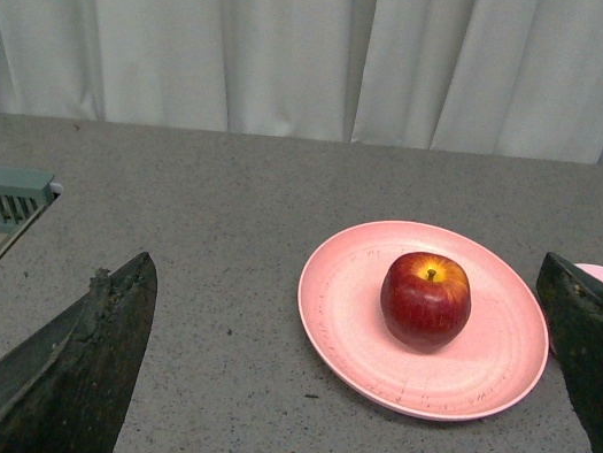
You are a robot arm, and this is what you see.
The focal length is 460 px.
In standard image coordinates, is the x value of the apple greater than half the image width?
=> yes
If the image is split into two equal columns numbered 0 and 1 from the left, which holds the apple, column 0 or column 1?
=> column 1
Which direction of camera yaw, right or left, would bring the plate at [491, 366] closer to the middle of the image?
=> right
